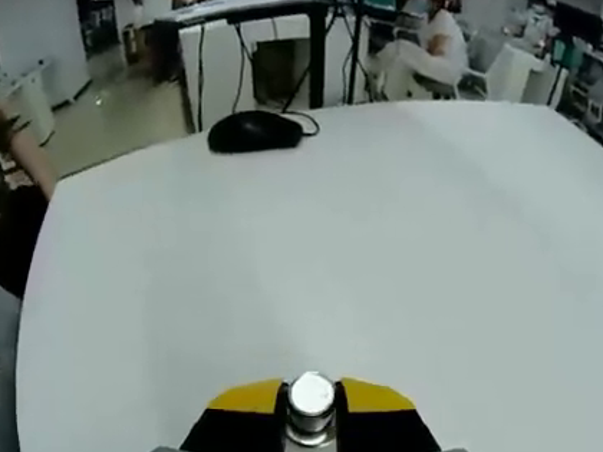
### How far does the white bench at (437, 236) sit from the short silver threaded stud at (310, 398)? Round it.
0.20 m.

### Give the depth of the white bench at (437, 236) relative to the camera. Round it.
0.25 m.

### Give an estimate of the distance between the surface at (346, 259) and the surface at (280, 220). Round it.
0.07 m.

### What depth does the camera see the surface at (297, 33) at? Round it.
1.65 m.

### Along the viewing direction, how far away is the short silver threaded stud at (310, 398)? Round it.
0.10 m.

